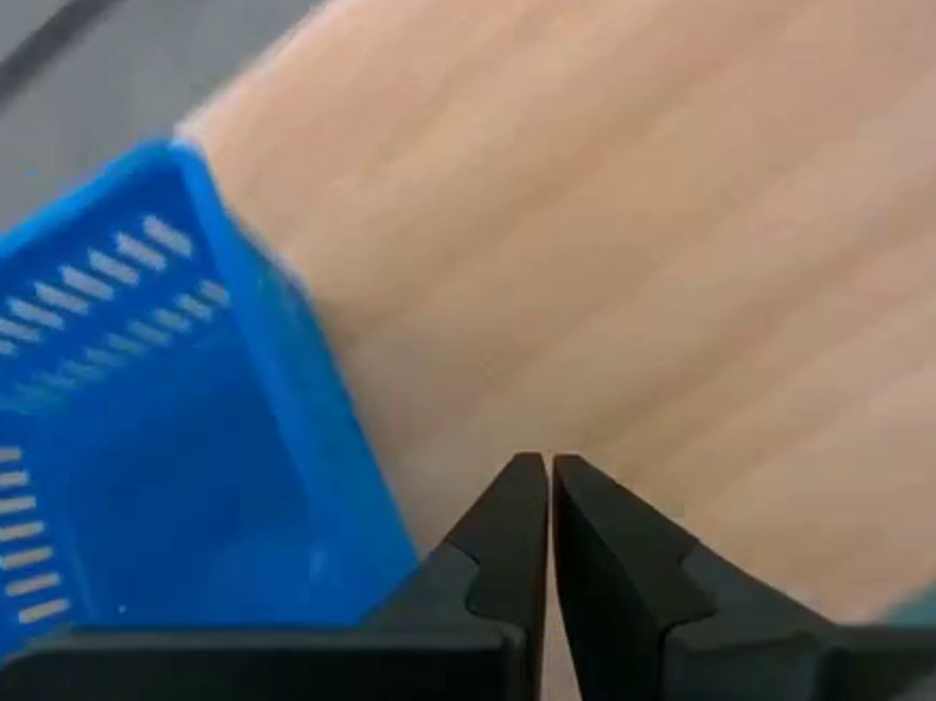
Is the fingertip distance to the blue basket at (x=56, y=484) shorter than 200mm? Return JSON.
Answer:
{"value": true}
